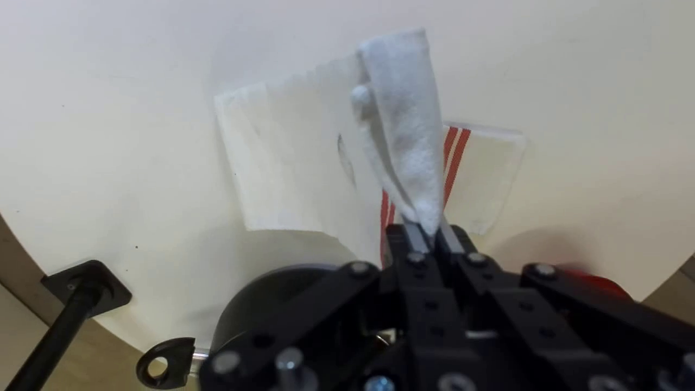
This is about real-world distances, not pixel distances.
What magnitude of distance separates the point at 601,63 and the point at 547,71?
0.188 feet

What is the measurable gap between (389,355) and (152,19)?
391mm

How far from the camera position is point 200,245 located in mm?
501

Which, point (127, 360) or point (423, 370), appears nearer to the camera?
point (423, 370)

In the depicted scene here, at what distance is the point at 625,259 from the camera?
0.56m

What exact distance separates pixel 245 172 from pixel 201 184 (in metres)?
0.06

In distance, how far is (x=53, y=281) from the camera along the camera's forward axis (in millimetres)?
507

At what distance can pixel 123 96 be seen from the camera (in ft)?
1.32

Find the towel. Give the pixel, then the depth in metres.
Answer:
[407,113], 0.157 metres

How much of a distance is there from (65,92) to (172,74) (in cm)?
10.9

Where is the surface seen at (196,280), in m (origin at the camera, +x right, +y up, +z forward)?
(-0.203, -0.112, 0.529)

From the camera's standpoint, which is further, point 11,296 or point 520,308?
point 11,296

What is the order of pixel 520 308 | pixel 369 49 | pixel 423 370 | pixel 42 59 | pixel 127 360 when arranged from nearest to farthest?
pixel 423 370
pixel 520 308
pixel 369 49
pixel 42 59
pixel 127 360

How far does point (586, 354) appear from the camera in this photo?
0.260 ft

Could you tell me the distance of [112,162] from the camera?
0.44 metres

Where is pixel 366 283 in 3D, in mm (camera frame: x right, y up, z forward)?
(5, -25, 114)

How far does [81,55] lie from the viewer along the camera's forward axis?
0.38 meters

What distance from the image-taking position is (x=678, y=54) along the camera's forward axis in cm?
41.7
